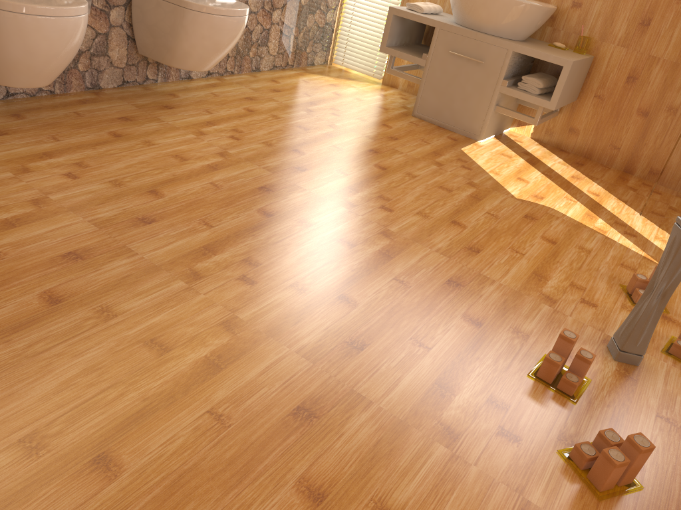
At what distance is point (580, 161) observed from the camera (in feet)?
11.7

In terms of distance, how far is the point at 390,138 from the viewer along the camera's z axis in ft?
10.5

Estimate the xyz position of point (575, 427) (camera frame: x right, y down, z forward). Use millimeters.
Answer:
(587, 431, 1474)

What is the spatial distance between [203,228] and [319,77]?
2.40 meters

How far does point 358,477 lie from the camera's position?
1205 mm

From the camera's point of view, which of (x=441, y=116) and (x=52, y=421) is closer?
(x=52, y=421)

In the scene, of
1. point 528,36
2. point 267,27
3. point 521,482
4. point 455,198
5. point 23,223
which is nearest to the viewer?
point 521,482

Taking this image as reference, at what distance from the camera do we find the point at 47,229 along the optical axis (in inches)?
69.2

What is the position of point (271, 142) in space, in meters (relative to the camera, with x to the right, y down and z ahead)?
(-0.33, -0.53, 2.77)

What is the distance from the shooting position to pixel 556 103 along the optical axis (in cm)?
318

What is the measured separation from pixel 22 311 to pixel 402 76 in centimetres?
280

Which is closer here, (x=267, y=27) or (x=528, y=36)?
(x=528, y=36)

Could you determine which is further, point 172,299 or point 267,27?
point 267,27

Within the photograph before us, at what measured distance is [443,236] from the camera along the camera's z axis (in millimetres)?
2268

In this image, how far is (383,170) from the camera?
9.01 ft

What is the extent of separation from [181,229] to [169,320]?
0.48 metres

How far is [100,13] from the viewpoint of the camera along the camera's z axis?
271 centimetres

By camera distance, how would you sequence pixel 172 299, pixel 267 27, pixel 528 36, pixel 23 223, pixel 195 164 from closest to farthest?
1. pixel 172 299
2. pixel 23 223
3. pixel 195 164
4. pixel 528 36
5. pixel 267 27

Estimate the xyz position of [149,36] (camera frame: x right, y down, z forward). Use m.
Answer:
(-0.92, -1.05, 2.84)

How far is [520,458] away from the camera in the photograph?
4.41ft

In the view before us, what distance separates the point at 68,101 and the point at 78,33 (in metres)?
0.63

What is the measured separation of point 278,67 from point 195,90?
2.93 ft

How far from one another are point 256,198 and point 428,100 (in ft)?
5.77
